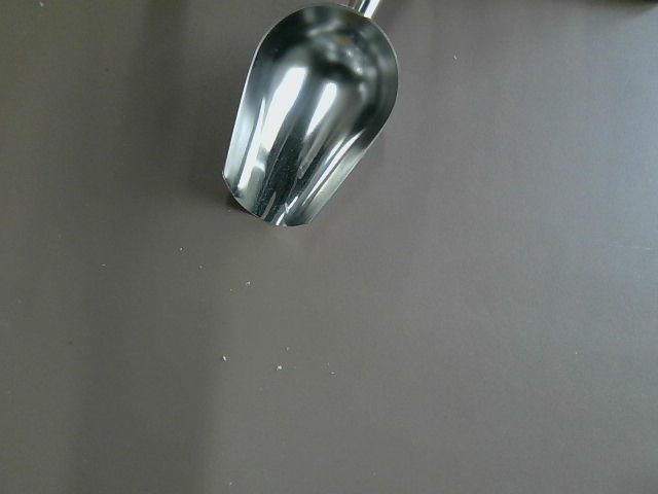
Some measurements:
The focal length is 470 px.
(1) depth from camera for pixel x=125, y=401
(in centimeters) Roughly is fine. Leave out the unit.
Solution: 33
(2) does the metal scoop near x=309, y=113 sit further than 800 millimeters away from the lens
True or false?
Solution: false
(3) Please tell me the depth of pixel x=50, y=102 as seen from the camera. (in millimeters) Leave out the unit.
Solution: 335
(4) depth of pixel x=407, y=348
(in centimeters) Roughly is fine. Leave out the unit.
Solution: 35
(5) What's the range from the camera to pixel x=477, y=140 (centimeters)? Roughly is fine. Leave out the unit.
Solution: 36
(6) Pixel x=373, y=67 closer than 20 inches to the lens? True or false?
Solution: true
